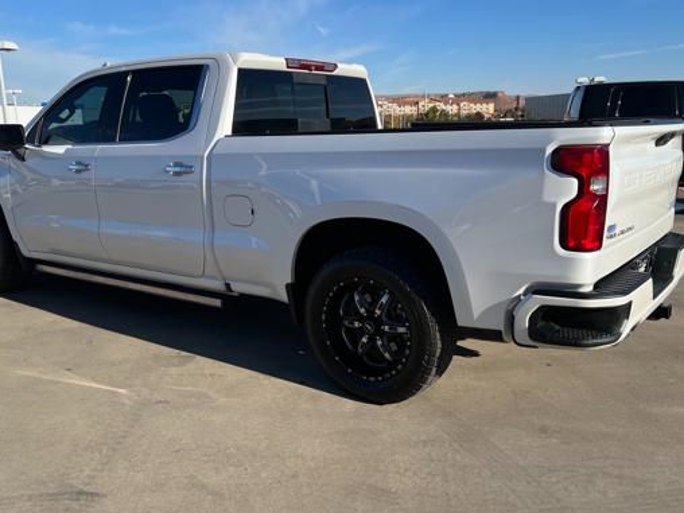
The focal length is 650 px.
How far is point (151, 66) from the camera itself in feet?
14.8

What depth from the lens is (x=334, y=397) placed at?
3.69 m

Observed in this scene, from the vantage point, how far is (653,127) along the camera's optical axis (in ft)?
10.5

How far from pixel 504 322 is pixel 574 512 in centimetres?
86

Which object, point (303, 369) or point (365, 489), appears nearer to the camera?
point (365, 489)

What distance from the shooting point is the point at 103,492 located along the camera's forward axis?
2758 mm

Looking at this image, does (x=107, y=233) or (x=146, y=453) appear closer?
(x=146, y=453)

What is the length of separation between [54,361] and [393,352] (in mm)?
2316

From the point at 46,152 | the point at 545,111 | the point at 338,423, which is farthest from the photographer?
the point at 545,111

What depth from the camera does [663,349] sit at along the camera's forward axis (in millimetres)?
4393

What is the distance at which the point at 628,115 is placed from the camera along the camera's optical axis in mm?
10094

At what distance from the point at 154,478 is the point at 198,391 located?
0.92 m

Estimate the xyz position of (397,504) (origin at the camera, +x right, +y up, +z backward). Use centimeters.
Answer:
(23, -103, -268)

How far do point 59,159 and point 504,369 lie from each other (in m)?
3.59

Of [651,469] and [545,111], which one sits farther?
[545,111]

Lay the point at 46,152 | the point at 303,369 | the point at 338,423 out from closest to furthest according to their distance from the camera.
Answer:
the point at 338,423 < the point at 303,369 < the point at 46,152

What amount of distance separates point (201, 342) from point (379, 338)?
163 cm

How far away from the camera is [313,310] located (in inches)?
143

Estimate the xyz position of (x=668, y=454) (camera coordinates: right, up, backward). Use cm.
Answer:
(153, -93, -306)

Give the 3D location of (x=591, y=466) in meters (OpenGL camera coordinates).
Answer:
(1.13, -0.95, -2.95)

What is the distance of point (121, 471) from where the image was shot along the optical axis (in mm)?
2917

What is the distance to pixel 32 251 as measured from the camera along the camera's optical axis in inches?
212

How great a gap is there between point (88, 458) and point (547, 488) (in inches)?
82.8
